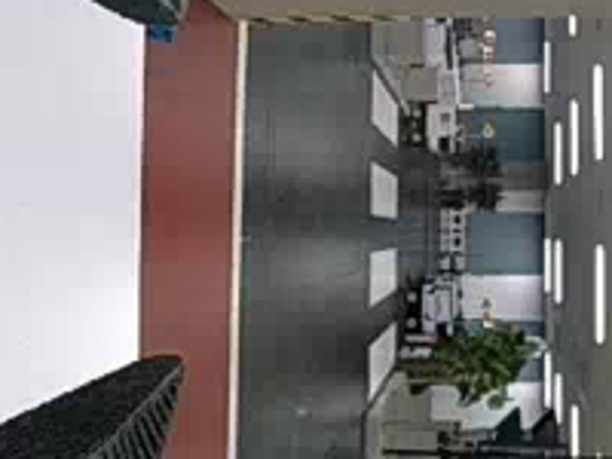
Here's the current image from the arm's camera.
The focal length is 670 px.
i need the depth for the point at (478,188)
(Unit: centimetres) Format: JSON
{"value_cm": 1007.7}
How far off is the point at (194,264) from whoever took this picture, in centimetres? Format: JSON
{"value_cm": 280.1}
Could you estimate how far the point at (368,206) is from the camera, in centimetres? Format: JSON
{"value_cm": 669.7}
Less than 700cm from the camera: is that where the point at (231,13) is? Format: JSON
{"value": true}
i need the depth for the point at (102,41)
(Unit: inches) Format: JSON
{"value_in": 24.1}
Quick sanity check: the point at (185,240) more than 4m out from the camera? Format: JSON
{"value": false}
